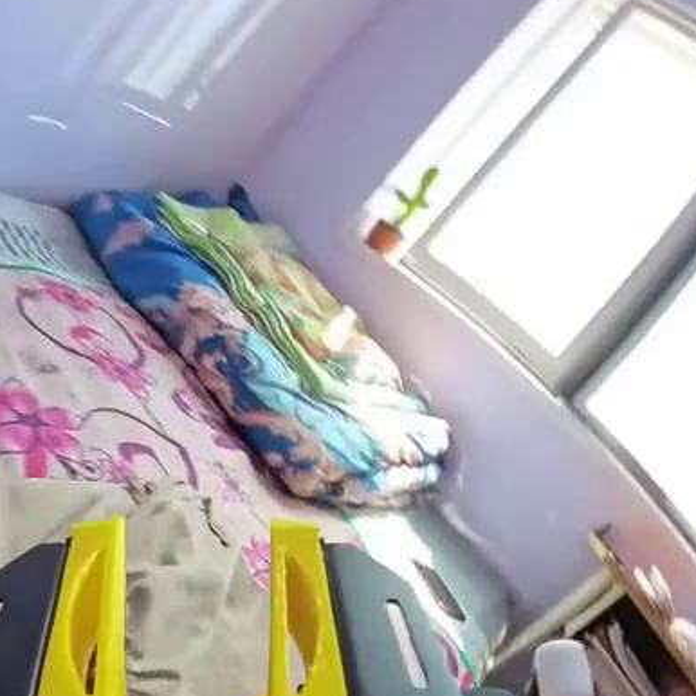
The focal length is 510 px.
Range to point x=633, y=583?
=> That's 86.7 cm.
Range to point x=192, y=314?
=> That's 103.0 cm.
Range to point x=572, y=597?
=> That's 105.3 cm.
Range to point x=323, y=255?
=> That's 171.6 cm.
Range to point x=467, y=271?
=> That's 162.2 cm.
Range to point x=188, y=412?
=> That's 81.9 cm.
